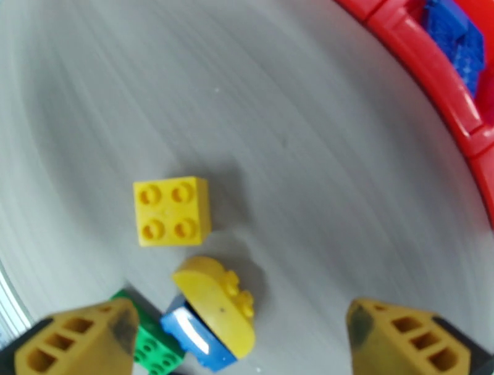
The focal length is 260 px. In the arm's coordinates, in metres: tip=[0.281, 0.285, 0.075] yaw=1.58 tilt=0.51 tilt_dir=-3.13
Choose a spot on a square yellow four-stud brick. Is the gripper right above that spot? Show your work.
Square yellow four-stud brick: at (172, 211)
Where the gripper would land: (249, 271)
Offset right in the picture ~ -0.036 m
Offset up in the picture ~ 0.040 m
Picture right, in the arm's axes = (cos(yaw), sin(yaw)) = (cos(1.58), sin(1.58)) = (-0.009, 1.000)
Picture up, in the arm's axes = (-sin(yaw), cos(yaw)) = (-1.000, -0.009)
Move = offset right * picture right + offset up * picture up = -0.036 * (-0.009, 1.000) + 0.040 * (-1.000, -0.009) = (-0.040, -0.036) m
Target = tip + move = (0.281, 0.285) + (-0.040, -0.036) = (0.241, 0.249) m
Length of the move = sqrt((-0.040)**2 + (-0.036)**2) = 0.054 m
Lined up (within 0.02 m)? 0.054 >= 0.02, so no
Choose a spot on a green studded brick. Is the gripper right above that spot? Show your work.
Green studded brick: at (147, 352)
Where the gripper would land: (249, 271)
Offset right in the picture ~ -0.068 m
Offset up in the picture ~ -0.056 m
Picture right, in the arm's axes = (cos(yaw), sin(yaw)) = (cos(1.58), sin(1.58)) = (-0.009, 1.000)
Picture up, in the arm's axes = (-sin(yaw), cos(yaw)) = (-1.000, -0.009)
Move = offset right * picture right + offset up * picture up = -0.068 * (-0.009, 1.000) + (-0.056) * (-1.000, -0.009) = (0.057, -0.067) m
Target = tip + move = (0.281, 0.285) + (0.057, -0.067) = (0.338, 0.218) m
Length of the move = sqrt(0.057**2 + (-0.067)**2) = 0.088 m
Lined up (within 0.02 m)? 0.088 >= 0.02, so no
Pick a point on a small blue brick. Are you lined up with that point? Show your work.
Small blue brick: at (194, 338)
Where the gripper would land: (249, 271)
Offset right in the picture ~ -0.031 m
Offset up in the picture ~ -0.033 m
Picture right, in the arm's axes = (cos(yaw), sin(yaw)) = (cos(1.58), sin(1.58)) = (-0.009, 1.000)
Picture up, in the arm's axes = (-sin(yaw), cos(yaw)) = (-1.000, -0.009)
Move = offset right * picture right + offset up * picture up = -0.031 * (-0.009, 1.000) + (-0.033) * (-1.000, -0.009) = (0.033, -0.031) m
Target = tip + move = (0.281, 0.285) + (0.033, -0.031) = (0.314, 0.254) m
Length of the move = sqrt(0.033**2 + (-0.031)**2) = 0.045 m
Lined up (within 0.02 m)? 0.045 >= 0.02, so no
